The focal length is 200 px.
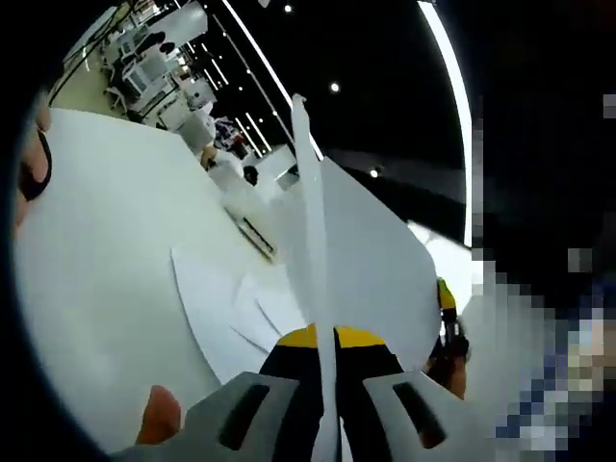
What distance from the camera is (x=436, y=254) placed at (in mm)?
2927

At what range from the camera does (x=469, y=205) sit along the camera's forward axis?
1.95 m

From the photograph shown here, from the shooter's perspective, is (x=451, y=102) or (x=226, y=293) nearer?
(x=226, y=293)

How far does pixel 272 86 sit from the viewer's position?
3.83 m

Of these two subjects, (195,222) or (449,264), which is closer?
(195,222)

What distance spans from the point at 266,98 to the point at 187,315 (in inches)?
227.49

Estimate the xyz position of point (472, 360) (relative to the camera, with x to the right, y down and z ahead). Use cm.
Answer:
(175.5, 153.3, 158.3)

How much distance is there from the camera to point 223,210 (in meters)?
0.71

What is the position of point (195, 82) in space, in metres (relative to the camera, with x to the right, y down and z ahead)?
(-4.052, -4.688, 4.024)

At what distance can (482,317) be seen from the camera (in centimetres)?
187.8

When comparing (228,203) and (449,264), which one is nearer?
(228,203)

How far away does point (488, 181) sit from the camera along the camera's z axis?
6.041 feet

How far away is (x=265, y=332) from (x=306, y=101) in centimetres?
425.9

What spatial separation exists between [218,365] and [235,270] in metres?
0.27

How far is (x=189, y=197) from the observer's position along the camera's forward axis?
0.40m

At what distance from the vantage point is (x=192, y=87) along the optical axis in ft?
13.00

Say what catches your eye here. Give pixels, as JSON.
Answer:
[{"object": "white bench", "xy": [96, 251]}]

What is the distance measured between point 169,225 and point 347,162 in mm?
4169
